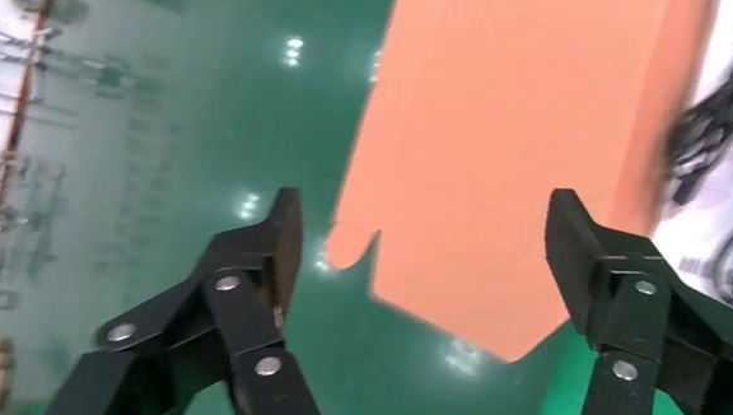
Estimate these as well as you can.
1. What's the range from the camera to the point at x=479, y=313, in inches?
Looks like 12.8 in.
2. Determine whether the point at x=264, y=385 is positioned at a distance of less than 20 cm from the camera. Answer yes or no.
Yes.
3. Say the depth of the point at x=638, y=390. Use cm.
8.6 cm, roughly.
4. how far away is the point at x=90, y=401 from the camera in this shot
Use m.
Estimated at 0.088 m.
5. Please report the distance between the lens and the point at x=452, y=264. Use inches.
Its depth is about 13.4 in.
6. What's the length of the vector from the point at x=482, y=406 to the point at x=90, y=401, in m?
0.300 m
